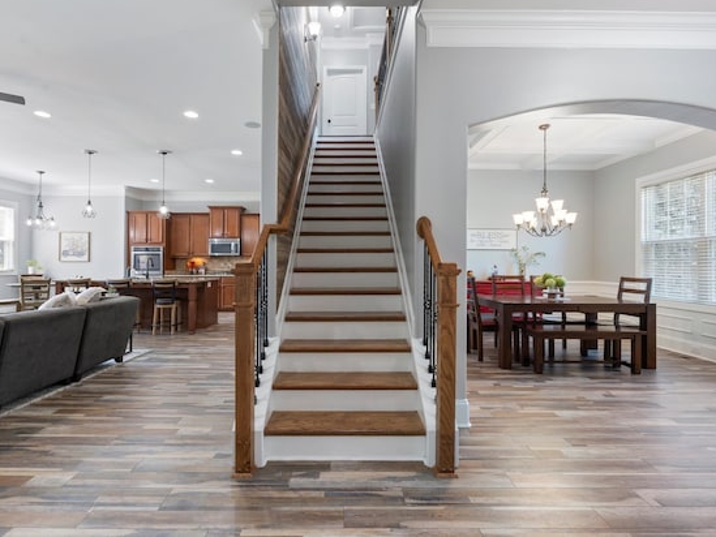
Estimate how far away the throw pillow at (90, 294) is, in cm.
436.9
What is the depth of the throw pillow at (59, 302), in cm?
404.1
